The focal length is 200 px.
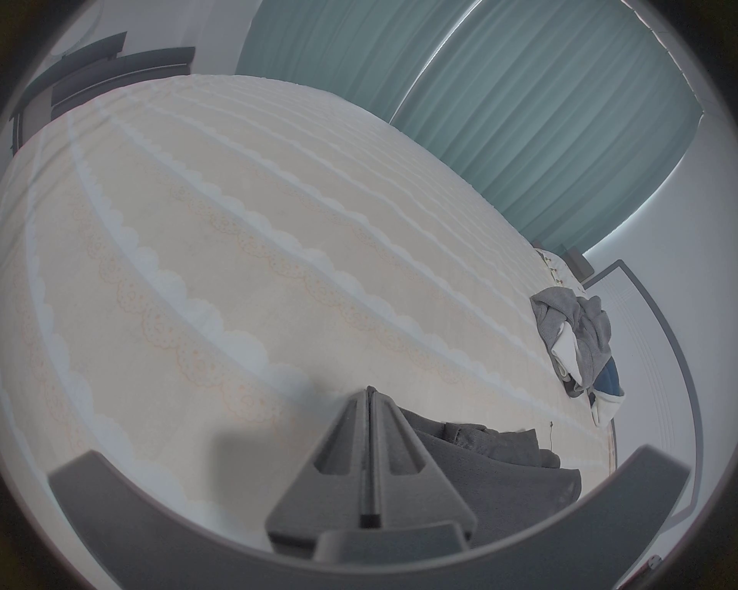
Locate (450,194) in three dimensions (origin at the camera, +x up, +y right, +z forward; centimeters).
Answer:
(26.7, 22.2, 47.3)

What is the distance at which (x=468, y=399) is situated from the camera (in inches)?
5.50

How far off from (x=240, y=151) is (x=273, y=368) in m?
0.230

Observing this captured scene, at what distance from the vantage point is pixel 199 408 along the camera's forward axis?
0.212 ft

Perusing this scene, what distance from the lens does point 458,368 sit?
0.152 metres

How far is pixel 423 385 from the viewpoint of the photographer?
0.420 feet

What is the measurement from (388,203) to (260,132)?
20.8 cm

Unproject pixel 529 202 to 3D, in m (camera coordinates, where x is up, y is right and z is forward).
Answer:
(0.637, 1.115, 1.054)

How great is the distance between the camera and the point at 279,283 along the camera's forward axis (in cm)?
11.7

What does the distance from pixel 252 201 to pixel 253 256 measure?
0.196ft

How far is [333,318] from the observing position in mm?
123

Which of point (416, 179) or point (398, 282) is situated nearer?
point (398, 282)

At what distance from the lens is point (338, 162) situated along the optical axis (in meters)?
0.250

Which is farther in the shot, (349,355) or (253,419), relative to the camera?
(349,355)

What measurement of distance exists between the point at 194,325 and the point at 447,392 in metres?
0.167

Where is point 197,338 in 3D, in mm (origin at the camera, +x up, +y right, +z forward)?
(-21, -84, 79)

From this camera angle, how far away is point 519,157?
0.902 metres

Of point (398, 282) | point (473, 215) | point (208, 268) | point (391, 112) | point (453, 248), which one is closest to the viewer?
point (208, 268)

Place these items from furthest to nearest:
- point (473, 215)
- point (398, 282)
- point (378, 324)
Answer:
point (473, 215) → point (398, 282) → point (378, 324)

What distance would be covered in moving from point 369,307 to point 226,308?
9.1 centimetres

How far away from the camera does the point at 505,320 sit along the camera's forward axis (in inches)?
9.60

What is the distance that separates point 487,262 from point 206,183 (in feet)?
1.318

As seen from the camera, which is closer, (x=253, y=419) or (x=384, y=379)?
(x=253, y=419)
